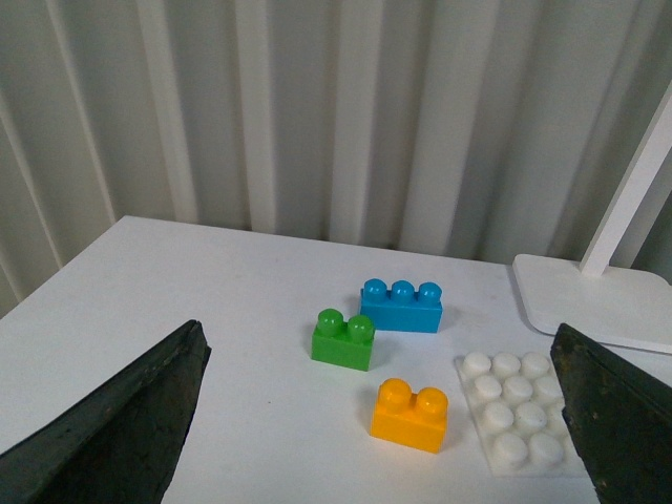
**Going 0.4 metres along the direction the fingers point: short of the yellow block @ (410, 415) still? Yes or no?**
no

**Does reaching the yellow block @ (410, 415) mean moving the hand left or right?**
right

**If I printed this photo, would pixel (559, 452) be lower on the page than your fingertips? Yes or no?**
yes

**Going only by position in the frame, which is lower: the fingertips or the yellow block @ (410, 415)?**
the yellow block @ (410, 415)

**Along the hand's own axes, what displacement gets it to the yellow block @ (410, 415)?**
right 0.056 metres / down 0.233 metres / forward 0.167 metres

